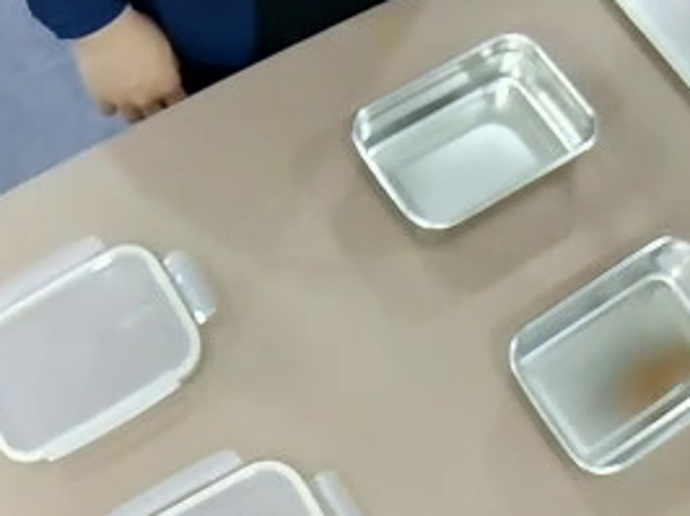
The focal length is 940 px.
Operator: Please tell me how long the tray at <486, 125> is. In centimetres, please.
Robot: 18.4
Operator: Looking at the tray at <486, 125>, how wide is it, in centimetres?
Robot: 12.3
